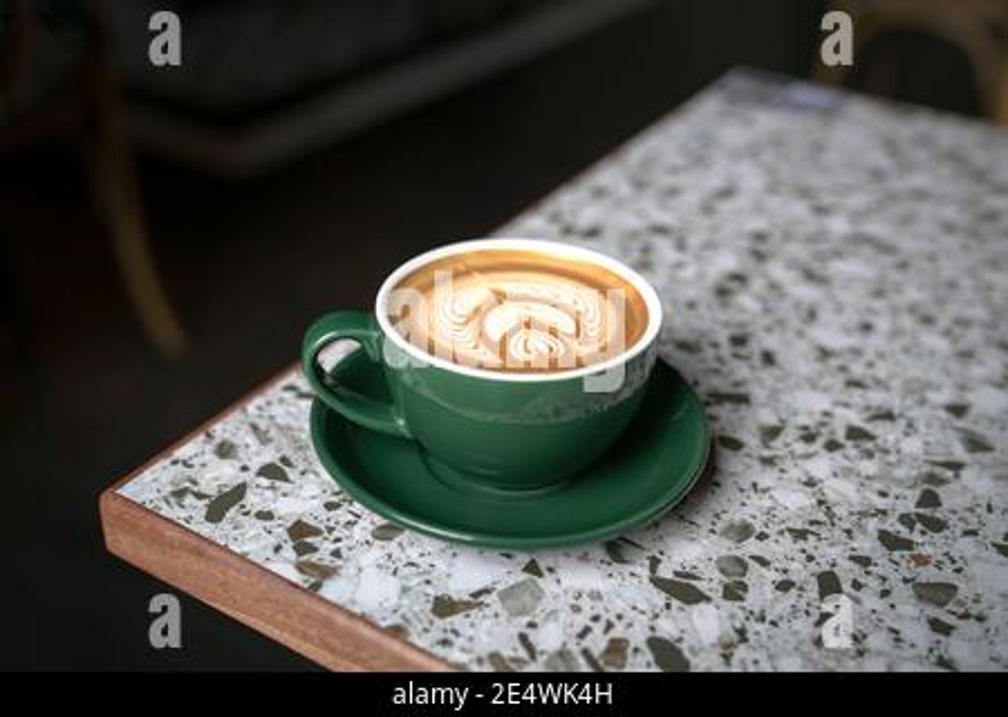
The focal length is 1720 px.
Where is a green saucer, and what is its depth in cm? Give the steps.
Pixel: (509, 514)
Endpoints: (330, 473), (702, 469)
Apparent span = sqrt((702 - 330)**2 + (473 - 469)**2) = 372 px
Physical span ~ 14.0 cm
Depth = focal length * physical span / apparent span = 1720 * 14.0 / 372 = 64.7 cm
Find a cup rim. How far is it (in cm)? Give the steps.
Pixel: (518, 247)
Endpoints: (375, 303), (661, 312)
Apparent span = sqrt((661 - 375)**2 + (312 - 303)**2) = 286 px
Physical span ~ 10.7 cm
Depth = focal length * physical span / apparent span = 1720 * 10.7 / 286 = 64.3 cm
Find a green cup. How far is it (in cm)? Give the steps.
Pixel: (489, 402)
Endpoints: (305, 375), (637, 406)
Apparent span = sqrt((637 - 305)**2 + (406 - 375)**2) = 333 px
Physical span ~ 12.0 cm
Depth = focal length * physical span / apparent span = 1720 * 12.0 / 333 = 62.0 cm
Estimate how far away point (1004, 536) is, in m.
0.66
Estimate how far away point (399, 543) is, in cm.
64.1
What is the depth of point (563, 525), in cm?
62.7
